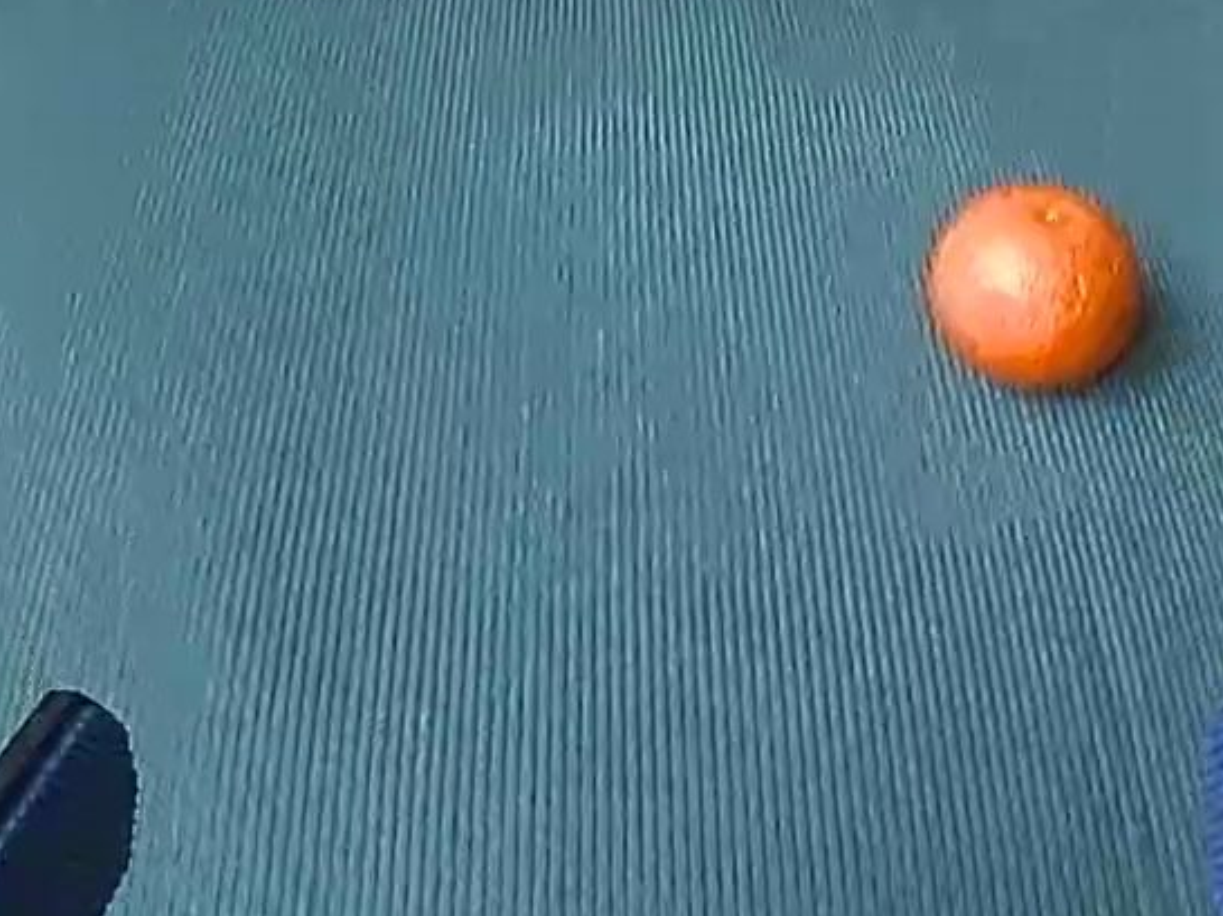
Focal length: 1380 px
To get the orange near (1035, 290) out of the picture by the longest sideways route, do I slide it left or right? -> Left
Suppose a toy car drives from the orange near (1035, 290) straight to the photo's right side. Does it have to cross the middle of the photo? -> No
